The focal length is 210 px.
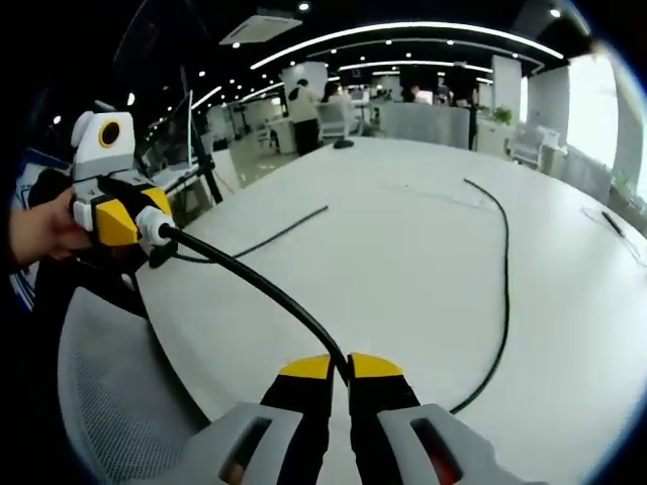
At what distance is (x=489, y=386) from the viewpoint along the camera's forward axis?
5.62 inches

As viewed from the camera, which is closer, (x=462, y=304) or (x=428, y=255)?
(x=462, y=304)

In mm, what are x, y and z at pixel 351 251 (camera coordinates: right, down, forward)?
(29, 0, 343)

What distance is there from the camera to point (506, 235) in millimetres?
311

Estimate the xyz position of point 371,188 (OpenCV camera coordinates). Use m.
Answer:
(0.097, -0.158, 0.520)

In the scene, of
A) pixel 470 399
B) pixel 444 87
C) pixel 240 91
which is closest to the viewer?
pixel 470 399

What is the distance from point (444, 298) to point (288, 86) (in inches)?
237.35

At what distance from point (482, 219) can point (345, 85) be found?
3499mm

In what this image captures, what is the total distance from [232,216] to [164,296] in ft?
0.908

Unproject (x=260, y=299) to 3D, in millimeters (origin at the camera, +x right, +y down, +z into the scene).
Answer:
(-104, 70, 289)

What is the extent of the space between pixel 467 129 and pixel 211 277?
1.167m

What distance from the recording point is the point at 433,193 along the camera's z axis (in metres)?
0.467

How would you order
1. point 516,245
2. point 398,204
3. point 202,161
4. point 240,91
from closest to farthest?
point 516,245 → point 398,204 → point 202,161 → point 240,91

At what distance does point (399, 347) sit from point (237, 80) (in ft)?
21.360

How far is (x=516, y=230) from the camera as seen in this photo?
319 mm

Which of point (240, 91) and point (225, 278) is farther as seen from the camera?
point (240, 91)

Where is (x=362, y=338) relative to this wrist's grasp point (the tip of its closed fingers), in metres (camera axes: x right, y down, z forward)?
(0.029, 0.036, 0.098)

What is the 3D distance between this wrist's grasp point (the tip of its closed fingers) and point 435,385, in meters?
0.127

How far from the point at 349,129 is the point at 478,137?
194.7cm

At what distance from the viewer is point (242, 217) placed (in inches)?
19.68

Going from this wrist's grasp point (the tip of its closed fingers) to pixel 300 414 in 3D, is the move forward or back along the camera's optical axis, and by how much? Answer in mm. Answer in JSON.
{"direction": "back", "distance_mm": 76}

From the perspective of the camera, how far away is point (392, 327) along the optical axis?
22.8cm

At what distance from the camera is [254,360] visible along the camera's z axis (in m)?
0.216

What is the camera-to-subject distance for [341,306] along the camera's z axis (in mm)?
263

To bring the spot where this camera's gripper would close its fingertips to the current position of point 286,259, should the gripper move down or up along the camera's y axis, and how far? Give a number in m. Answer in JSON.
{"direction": "up", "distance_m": 0.048}

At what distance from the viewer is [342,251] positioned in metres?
0.346
